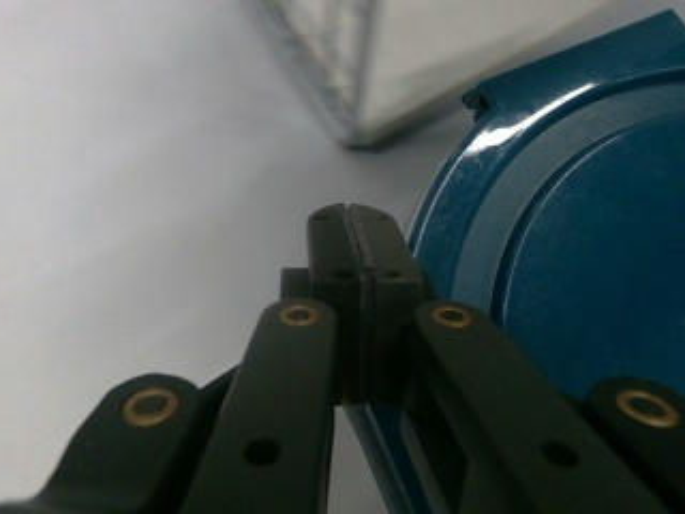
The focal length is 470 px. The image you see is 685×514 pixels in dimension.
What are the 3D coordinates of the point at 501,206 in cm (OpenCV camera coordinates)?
(4.0, -1.3, 11.9)

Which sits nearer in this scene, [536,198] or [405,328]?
[405,328]

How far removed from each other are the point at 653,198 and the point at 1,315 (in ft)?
0.660

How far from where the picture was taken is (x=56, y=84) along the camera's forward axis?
0.170 metres

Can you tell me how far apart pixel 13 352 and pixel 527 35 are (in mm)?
212

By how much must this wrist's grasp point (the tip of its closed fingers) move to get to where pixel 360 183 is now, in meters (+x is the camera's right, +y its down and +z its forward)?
(0.008, -0.022, 0.061)

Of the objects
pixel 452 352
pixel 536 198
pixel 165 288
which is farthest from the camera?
pixel 165 288

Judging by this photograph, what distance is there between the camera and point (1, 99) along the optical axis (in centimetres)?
16.8

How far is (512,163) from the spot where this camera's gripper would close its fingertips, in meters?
0.050

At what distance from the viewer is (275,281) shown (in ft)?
0.522

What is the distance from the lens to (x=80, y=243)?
6.21 inches

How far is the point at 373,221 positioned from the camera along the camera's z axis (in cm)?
11.1

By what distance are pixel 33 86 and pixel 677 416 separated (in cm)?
21.2

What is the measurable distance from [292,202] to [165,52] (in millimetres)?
79

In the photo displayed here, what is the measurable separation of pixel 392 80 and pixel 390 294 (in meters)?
0.107

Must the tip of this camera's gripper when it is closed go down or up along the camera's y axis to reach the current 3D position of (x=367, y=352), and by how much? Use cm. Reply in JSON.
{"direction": "down", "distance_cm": 2.2}

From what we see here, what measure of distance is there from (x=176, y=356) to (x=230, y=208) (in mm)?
54

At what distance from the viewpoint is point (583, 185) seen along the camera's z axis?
0.396ft

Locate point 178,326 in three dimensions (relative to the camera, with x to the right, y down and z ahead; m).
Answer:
(-0.055, 0.023, 0.154)

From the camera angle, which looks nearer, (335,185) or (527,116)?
(527,116)

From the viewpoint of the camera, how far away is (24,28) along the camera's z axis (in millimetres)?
174

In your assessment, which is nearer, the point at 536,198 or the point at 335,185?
the point at 536,198

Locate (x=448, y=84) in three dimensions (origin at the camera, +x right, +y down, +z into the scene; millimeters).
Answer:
(38, -62, 168)

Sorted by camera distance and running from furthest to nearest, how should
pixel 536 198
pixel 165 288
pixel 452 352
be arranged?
pixel 165 288
pixel 536 198
pixel 452 352

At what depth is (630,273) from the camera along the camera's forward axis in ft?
0.397

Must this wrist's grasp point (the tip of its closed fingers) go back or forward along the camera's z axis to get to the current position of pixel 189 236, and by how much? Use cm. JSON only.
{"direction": "forward", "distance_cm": 5.3}

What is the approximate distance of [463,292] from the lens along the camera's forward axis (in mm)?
116
